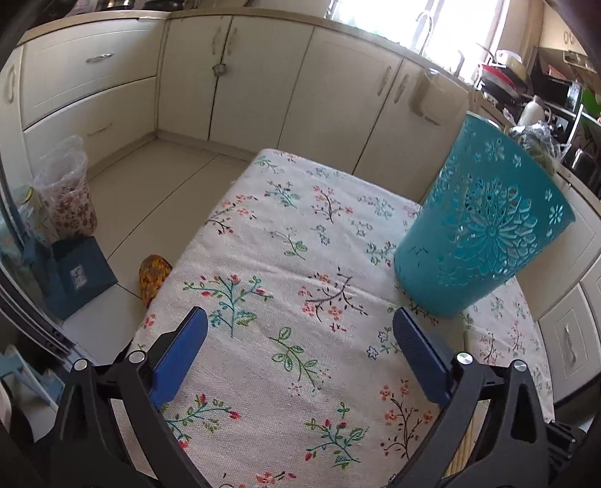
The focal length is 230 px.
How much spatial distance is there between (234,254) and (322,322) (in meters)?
0.08

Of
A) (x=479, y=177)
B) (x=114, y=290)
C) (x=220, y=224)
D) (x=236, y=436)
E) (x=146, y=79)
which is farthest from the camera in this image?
(x=146, y=79)

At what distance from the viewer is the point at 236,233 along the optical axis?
17.8 centimetres

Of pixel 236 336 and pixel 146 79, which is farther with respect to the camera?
pixel 146 79

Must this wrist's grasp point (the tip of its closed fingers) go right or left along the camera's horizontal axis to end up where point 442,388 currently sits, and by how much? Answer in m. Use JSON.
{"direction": "right", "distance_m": 0.051}

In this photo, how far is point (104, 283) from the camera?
465mm

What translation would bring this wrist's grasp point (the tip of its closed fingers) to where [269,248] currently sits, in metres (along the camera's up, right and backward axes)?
(0.031, -0.023, -0.048)

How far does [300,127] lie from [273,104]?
0.520 feet

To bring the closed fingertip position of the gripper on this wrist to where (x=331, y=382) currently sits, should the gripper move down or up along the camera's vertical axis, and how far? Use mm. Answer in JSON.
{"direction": "down", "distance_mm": 48}

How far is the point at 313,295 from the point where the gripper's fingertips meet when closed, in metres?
0.03

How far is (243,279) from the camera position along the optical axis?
0.498ft

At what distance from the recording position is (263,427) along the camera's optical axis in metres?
0.09

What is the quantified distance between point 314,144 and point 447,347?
997 mm

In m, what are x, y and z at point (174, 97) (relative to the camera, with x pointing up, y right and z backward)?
(0.742, -0.629, -0.868)

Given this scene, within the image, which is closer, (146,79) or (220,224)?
(220,224)

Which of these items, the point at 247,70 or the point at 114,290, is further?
the point at 247,70

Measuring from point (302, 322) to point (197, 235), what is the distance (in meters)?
0.10

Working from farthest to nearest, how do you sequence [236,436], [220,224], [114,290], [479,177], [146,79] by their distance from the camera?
[146,79] → [114,290] → [220,224] → [479,177] → [236,436]

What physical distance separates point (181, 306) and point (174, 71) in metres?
1.22

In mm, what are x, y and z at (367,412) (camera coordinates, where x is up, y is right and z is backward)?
(-103, 42, -110)

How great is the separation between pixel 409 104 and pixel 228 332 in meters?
0.99

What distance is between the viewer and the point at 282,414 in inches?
3.92

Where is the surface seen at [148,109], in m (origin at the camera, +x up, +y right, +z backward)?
(0.703, -0.781, -0.860)

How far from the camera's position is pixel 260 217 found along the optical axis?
0.20m

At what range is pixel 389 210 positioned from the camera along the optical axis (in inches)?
11.11

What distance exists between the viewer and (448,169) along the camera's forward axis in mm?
147

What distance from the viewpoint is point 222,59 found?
2.383 ft
